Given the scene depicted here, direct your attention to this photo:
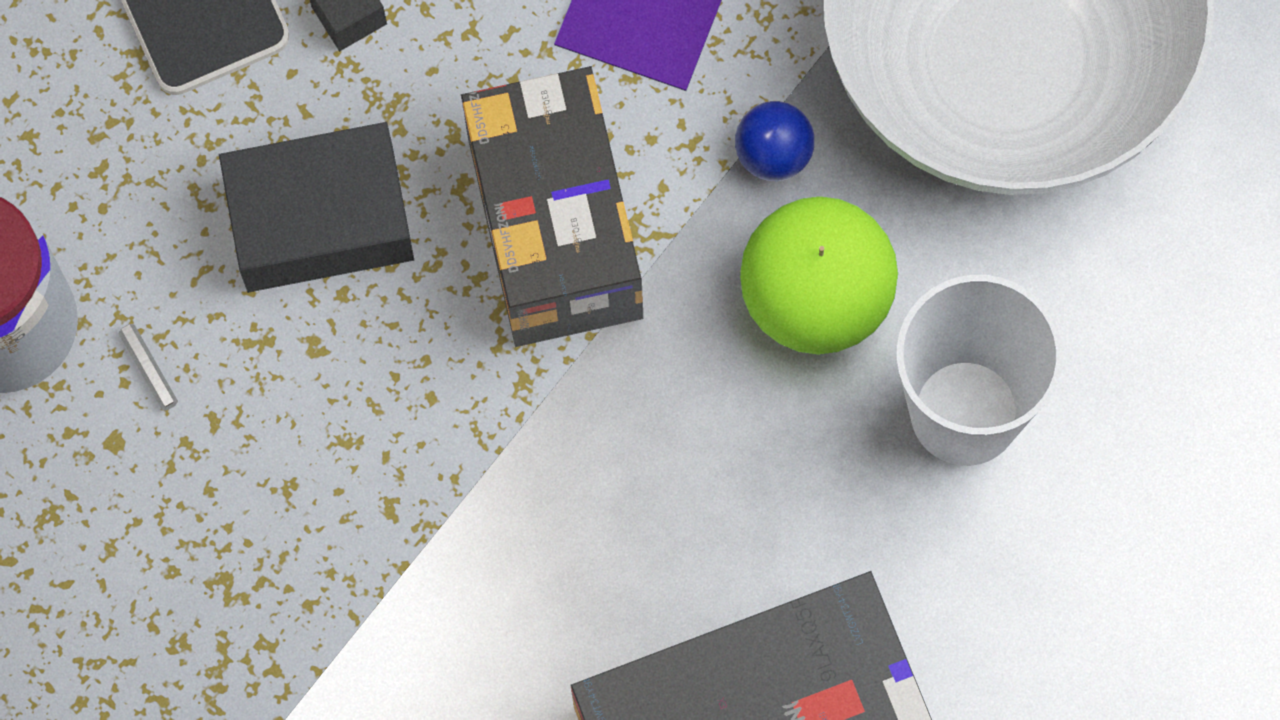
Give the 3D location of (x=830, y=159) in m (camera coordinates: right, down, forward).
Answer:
(0.097, -0.102, 2.120)

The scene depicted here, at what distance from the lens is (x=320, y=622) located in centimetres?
205.7

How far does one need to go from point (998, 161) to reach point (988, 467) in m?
0.157

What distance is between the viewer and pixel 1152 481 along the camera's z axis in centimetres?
207.2

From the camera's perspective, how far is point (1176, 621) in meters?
2.053

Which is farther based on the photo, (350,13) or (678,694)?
(350,13)

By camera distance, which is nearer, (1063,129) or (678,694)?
(678,694)

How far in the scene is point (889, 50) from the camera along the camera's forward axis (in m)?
2.119

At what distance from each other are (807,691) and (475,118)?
0.327 m

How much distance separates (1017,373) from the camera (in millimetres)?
2059

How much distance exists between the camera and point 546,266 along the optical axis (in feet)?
6.658

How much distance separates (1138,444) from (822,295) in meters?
0.183

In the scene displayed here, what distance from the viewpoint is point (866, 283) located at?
2034mm

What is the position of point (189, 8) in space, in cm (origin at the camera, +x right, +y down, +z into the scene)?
(-23.1, -18.1, 213.6)

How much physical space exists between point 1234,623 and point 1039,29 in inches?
12.70

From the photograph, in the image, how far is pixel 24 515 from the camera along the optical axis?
6.803 feet
